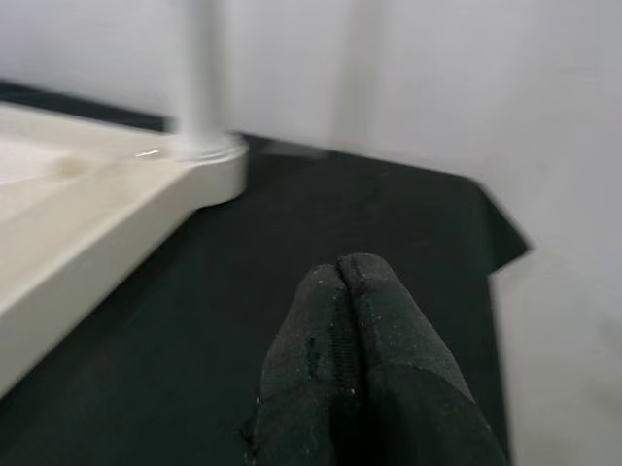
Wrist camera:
Is the spot at <129, 331> at less than 11 cm from the camera?
no

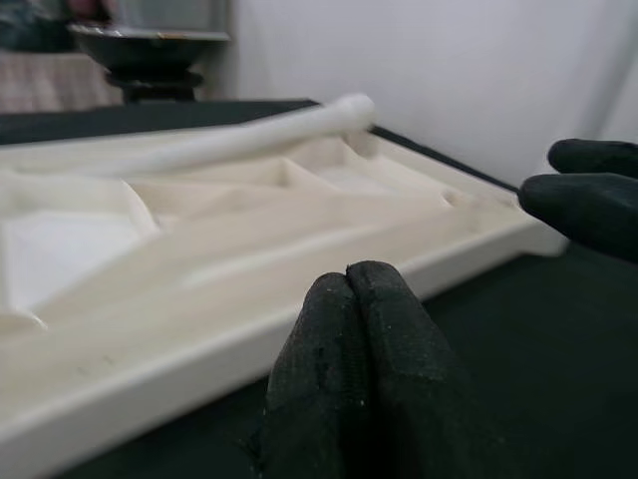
Is the spot at <387, 352> at less than 10 cm from the camera?
yes

